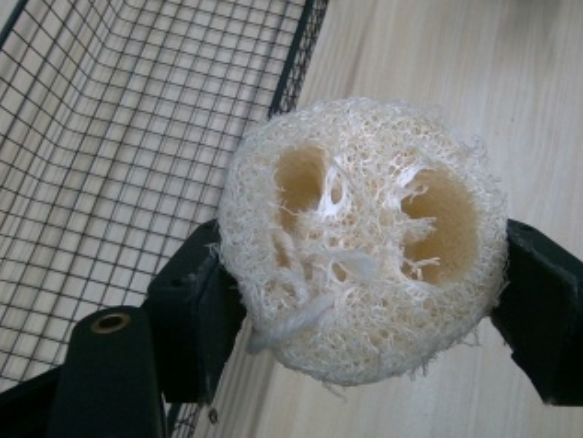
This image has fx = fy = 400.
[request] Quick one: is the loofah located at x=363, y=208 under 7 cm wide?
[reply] yes
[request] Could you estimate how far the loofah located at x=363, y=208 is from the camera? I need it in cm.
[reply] I'd say 8.1 cm.
